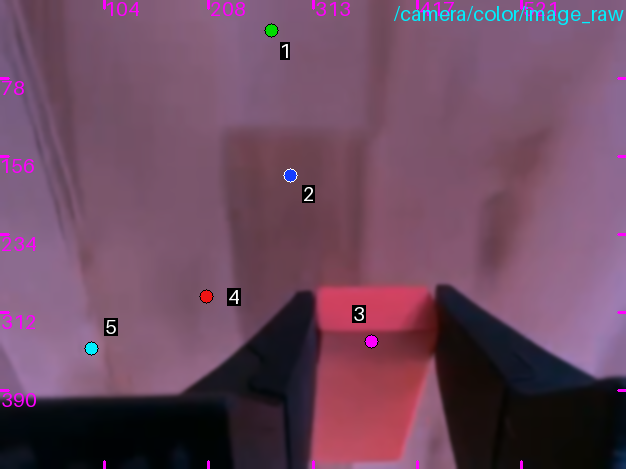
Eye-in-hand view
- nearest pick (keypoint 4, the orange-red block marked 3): The orange-red block marked 3
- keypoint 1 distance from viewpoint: 10.0 cm
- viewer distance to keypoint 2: 11.9 cm
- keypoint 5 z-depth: 15.8 cm
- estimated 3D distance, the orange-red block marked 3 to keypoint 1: 7.6 cm
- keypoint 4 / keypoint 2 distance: 5.3 cm
